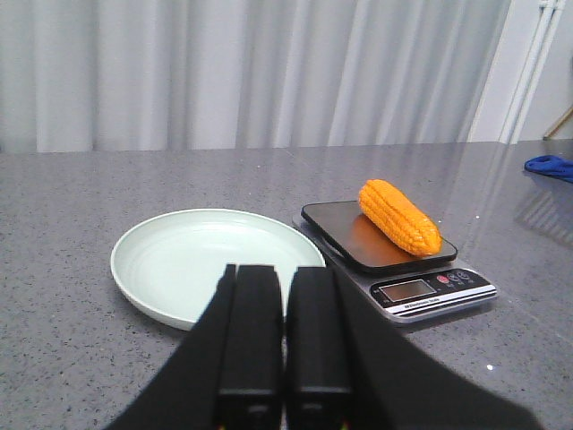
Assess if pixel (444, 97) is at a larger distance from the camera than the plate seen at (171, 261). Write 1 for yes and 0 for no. 1
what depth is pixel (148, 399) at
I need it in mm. About 66 millimetres
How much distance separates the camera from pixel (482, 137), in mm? About 1117 millimetres
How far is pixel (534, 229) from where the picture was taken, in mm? About 650 millimetres
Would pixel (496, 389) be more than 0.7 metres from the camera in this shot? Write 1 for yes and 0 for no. 0
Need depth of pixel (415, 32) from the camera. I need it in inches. About 34.7 inches
